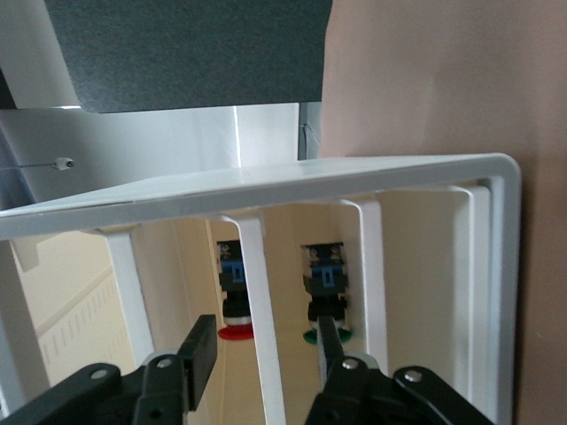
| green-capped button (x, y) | (x=327, y=297) |
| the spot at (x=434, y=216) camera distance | 23.8 cm |
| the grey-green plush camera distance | No grey-green plush in view |
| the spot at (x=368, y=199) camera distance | 18.8 cm |
